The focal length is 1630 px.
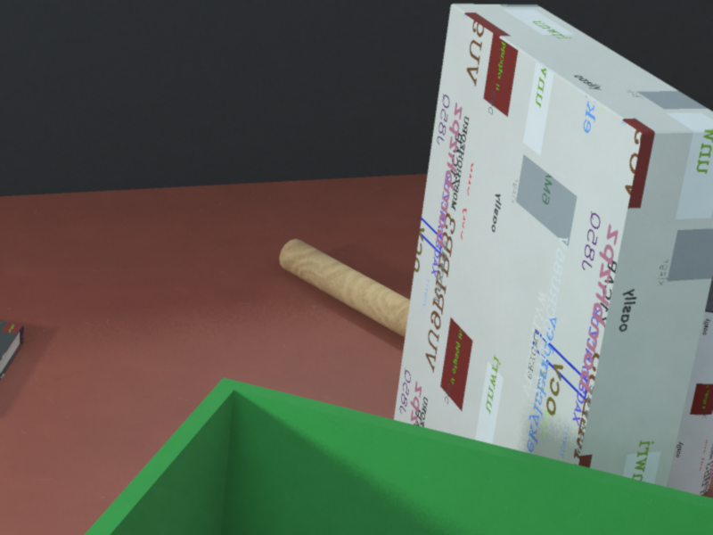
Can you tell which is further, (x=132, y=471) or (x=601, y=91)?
(x=132, y=471)

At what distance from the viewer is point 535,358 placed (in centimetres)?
80.6

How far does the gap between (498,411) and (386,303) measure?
12.57 inches

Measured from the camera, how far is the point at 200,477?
68.0cm

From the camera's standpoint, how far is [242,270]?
1235 mm

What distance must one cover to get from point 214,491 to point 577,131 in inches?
9.23

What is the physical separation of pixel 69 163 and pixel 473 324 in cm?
55.8

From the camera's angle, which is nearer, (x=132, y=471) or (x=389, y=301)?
(x=132, y=471)

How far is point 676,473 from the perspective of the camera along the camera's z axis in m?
0.978

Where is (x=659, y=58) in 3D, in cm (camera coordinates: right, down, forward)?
(28.5, -19.6, 153.3)

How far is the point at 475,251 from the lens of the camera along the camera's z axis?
2.831 feet

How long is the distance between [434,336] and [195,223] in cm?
43.6

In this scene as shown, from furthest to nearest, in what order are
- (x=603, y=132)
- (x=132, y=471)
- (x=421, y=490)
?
1. (x=132, y=471)
2. (x=603, y=132)
3. (x=421, y=490)

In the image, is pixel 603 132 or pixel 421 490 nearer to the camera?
pixel 421 490

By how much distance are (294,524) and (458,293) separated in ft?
0.697

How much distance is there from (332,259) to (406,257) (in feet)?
0.340

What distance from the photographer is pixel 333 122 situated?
1415mm

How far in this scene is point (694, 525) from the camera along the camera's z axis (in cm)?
65.9

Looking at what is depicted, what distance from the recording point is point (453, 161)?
34.76 inches

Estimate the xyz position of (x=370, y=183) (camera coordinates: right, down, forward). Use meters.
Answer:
(0.012, -0.074, 1.439)

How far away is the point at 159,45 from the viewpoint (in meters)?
1.319

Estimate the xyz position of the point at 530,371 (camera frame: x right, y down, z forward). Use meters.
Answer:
(0.087, 0.052, 0.811)

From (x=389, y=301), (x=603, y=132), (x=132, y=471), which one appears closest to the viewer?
(x=603, y=132)
